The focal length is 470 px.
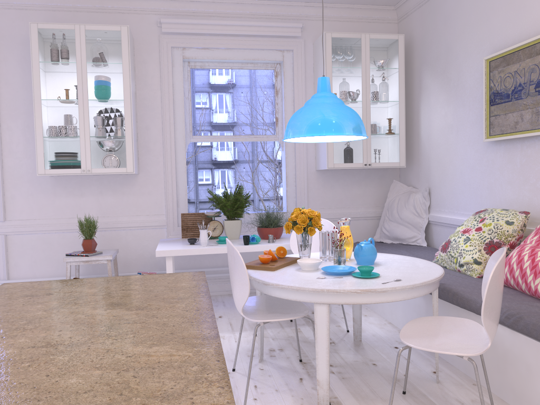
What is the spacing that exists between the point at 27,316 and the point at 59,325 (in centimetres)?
14

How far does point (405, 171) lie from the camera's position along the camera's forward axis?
495 centimetres

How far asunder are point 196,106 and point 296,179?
1271 millimetres

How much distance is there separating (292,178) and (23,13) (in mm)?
2981

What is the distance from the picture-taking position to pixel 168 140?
15.2 feet

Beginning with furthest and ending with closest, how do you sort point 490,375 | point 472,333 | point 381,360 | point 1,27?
point 1,27 → point 381,360 → point 490,375 → point 472,333

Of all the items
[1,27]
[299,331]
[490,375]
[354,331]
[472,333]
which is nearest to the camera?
[472,333]

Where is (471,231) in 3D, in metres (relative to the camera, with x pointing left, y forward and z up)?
(-1.38, 3.21, -0.20)

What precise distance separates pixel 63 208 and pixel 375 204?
3165mm

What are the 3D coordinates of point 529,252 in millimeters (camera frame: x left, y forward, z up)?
(-1429, 2574, -277)

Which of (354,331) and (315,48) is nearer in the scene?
(354,331)

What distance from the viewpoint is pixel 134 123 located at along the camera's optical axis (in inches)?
169

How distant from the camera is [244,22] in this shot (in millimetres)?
4576

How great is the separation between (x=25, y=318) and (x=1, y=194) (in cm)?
373

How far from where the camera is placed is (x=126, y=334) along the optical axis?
3.24 feet

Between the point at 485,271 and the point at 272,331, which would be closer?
the point at 485,271

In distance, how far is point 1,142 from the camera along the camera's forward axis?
14.3ft

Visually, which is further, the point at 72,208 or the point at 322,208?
the point at 322,208

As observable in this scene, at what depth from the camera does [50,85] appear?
13.3 ft

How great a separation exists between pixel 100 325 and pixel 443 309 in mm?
2403

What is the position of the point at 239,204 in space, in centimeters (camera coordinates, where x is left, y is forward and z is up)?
(27, 419, -2)

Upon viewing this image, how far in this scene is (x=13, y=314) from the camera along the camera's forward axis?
1165 mm

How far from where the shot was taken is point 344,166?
4.55m
